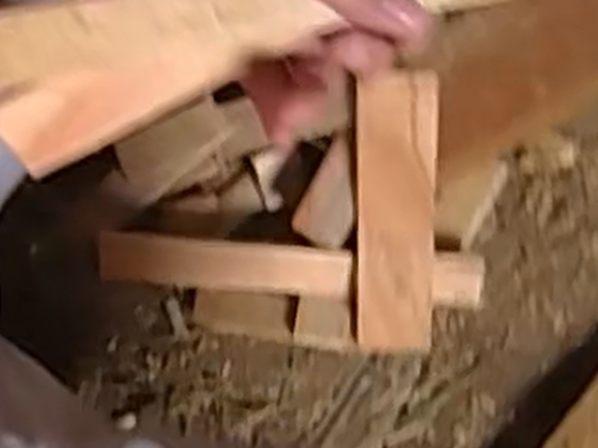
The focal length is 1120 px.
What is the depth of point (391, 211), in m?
0.777
